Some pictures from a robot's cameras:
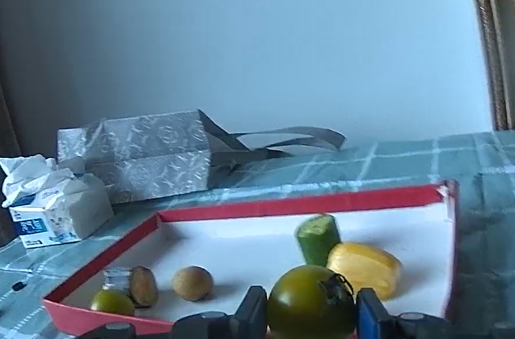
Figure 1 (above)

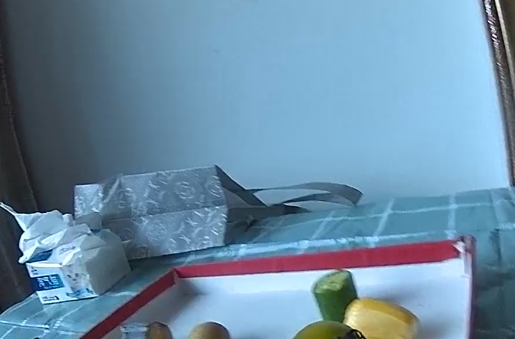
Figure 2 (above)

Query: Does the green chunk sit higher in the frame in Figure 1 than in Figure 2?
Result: yes
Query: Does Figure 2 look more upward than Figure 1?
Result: yes
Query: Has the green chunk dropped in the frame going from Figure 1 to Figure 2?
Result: yes
